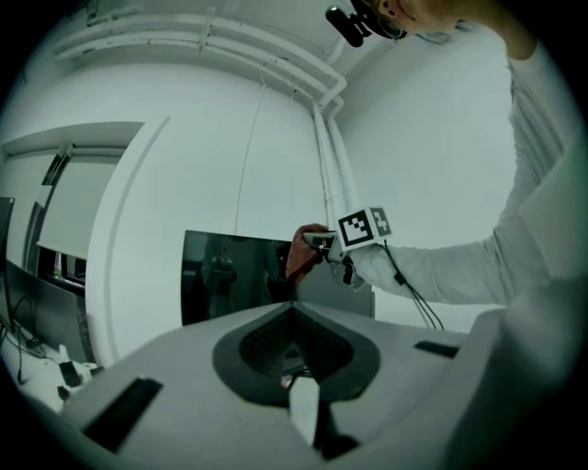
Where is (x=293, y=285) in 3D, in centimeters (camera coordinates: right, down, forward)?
(0.1, 12.5, 33.0)

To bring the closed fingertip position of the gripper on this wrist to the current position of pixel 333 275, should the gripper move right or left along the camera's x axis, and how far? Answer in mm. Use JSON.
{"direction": "right", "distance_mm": 80}

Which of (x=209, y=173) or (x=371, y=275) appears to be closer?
(x=371, y=275)

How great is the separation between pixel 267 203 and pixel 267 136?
1.581 feet

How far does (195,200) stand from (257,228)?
279 mm

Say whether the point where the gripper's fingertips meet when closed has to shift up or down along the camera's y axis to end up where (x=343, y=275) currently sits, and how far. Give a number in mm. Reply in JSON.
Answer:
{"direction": "down", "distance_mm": 29}

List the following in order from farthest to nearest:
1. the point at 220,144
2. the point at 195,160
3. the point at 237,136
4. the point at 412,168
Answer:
1. the point at 412,168
2. the point at 237,136
3. the point at 220,144
4. the point at 195,160

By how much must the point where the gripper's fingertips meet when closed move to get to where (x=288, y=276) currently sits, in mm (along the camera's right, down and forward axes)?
(-20, 47, 217)

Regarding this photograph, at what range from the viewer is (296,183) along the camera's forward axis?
77.1 cm

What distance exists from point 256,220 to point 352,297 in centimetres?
48.2

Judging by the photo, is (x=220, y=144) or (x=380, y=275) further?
(x=220, y=144)

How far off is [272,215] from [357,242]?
0.481 meters

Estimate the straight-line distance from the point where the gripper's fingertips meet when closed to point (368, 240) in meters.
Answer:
0.153

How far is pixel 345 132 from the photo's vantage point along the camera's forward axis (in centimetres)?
133.3

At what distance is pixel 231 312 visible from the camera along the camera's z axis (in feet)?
0.819

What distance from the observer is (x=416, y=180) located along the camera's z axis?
72.5cm

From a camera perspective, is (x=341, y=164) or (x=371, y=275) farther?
(x=341, y=164)

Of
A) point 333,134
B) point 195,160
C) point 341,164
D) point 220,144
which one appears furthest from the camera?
point 333,134

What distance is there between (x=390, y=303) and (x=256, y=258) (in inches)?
37.08

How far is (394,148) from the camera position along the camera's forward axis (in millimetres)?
863

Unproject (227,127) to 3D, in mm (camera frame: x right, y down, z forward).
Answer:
(-366, -607, 615)

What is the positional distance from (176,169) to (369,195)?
1259 millimetres

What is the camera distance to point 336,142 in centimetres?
108.5

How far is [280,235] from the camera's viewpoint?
0.636 metres

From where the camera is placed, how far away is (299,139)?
91.4 cm

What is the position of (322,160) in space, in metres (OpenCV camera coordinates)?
(0.211, -0.535, 0.900)

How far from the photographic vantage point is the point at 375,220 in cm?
20.5
